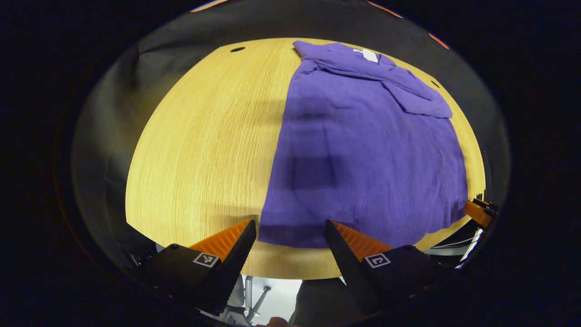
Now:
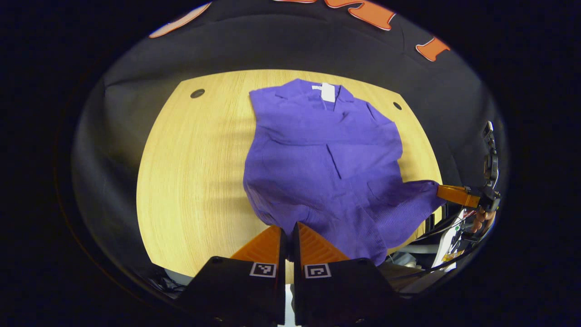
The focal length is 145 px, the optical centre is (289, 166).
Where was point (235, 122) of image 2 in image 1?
[282, 59]
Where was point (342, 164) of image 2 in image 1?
[400, 97]
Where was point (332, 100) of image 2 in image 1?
[375, 60]
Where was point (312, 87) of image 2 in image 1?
[353, 50]
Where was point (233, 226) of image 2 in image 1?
[271, 144]
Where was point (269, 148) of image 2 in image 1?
[323, 73]
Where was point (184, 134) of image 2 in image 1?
[223, 69]
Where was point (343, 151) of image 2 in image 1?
[397, 88]
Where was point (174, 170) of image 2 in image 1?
[203, 94]
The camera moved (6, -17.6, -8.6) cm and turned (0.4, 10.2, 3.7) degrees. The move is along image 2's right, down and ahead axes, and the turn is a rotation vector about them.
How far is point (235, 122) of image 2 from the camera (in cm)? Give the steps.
Match in image 1: (282, 59)
Lens distortion: too large to triangulate
Depth by eye ≈ 35.9 cm
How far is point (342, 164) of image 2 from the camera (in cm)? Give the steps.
Match in image 1: (400, 97)
Lens distortion: too large to triangulate
Depth by eye ≈ 33.5 cm
